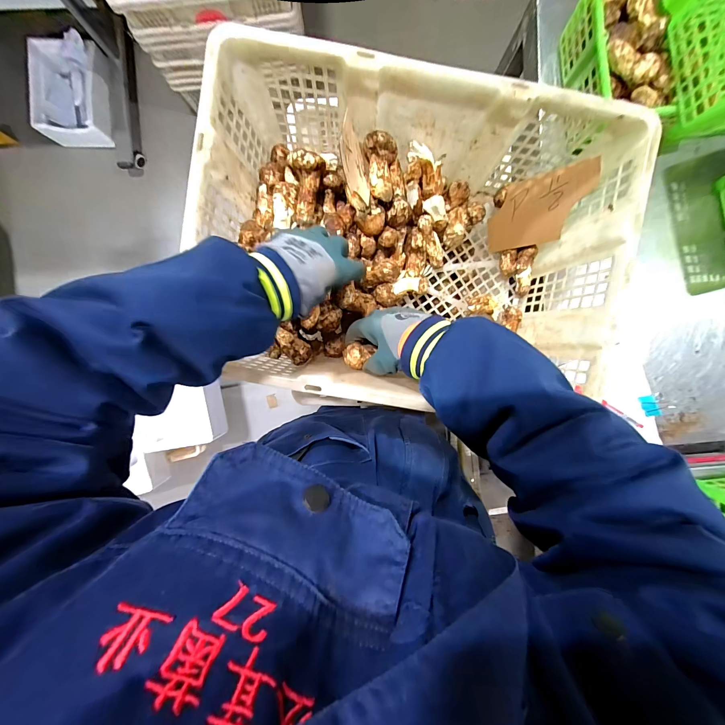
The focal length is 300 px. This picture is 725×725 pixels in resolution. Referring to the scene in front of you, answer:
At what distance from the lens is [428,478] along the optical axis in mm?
341

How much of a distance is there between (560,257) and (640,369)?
285mm

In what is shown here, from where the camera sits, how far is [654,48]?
1.336 feet

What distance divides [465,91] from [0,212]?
74.70 inches

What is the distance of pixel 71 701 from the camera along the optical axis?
8.2 cm

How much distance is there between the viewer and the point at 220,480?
6.11 inches

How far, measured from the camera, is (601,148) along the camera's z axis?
0.36 meters

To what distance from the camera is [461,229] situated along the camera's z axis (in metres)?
0.44

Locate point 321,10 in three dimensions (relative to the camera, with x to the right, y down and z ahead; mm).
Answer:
(-156, -1330, 1151)

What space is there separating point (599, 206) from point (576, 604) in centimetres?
42.2

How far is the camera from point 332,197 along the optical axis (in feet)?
1.39

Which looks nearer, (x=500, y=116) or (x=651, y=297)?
(x=500, y=116)

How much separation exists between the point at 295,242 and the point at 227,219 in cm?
13.8

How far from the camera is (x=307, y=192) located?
386mm

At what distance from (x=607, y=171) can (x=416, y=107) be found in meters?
0.24

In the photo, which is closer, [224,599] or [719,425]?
[224,599]

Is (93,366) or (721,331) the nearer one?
(93,366)

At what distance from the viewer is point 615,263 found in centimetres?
34.2

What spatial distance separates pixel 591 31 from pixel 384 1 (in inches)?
47.25

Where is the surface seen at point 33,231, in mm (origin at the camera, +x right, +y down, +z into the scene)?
(-1425, -567, 1321)

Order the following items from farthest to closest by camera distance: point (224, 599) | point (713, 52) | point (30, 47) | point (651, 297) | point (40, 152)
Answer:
point (40, 152) → point (30, 47) → point (651, 297) → point (713, 52) → point (224, 599)

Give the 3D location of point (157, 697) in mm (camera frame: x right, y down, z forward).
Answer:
(-60, 97, 89)

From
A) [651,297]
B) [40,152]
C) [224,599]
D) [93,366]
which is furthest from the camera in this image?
[40,152]
